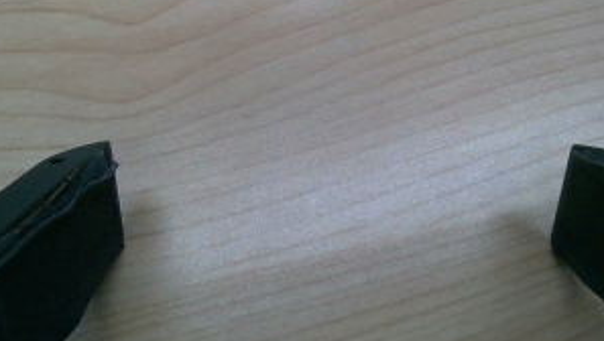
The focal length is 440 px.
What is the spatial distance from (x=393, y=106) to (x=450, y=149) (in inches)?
0.69

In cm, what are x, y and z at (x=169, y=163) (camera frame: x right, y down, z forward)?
(-3.2, -0.2, 10.5)

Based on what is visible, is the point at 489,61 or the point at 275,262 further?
the point at 489,61

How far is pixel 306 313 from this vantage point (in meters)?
0.093

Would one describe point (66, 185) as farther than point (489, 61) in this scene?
No

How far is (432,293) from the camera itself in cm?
9.6

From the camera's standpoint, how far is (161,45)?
0.117 meters

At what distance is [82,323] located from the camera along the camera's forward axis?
9.1cm

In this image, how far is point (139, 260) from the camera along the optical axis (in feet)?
0.316

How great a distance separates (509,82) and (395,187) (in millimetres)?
44

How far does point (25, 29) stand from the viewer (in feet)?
0.384

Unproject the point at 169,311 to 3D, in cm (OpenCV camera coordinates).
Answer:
(-2.8, 3.0, 9.3)

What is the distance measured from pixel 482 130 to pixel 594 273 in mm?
44

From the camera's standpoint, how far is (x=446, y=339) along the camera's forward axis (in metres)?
0.093

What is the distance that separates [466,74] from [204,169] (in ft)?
0.239

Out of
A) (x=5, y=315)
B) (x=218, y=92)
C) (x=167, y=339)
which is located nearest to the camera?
(x=5, y=315)

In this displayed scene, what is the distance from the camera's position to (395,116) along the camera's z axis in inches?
4.40

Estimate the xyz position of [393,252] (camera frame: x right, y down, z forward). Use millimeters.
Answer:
(20, 18, 99)

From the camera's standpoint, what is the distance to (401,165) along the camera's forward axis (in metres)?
0.107

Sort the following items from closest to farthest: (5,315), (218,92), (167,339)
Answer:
(5,315) < (167,339) < (218,92)

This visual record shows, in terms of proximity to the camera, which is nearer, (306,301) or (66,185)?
(66,185)

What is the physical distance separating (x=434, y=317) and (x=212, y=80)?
7.7cm
